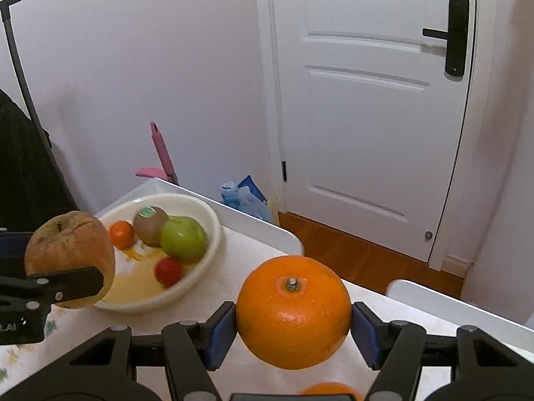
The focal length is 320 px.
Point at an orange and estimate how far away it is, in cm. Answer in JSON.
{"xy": [292, 312], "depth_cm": 11.8}
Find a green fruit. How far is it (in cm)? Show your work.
Pixel: (182, 235)
Edges: (183, 216), (183, 262)
Span in pixels = 262 - 216 = 46 px
Physical span ~ 5.2 cm
Depth = focal length * physical span / span in pixels = 320 * 5.2 / 46 = 36.2 cm
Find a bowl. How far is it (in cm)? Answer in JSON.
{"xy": [175, 204], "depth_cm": 42.0}
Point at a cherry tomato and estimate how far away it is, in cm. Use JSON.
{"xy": [121, 231], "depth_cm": 36.5}
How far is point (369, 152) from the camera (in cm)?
119.1
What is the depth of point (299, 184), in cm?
150.8
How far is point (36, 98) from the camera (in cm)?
54.3
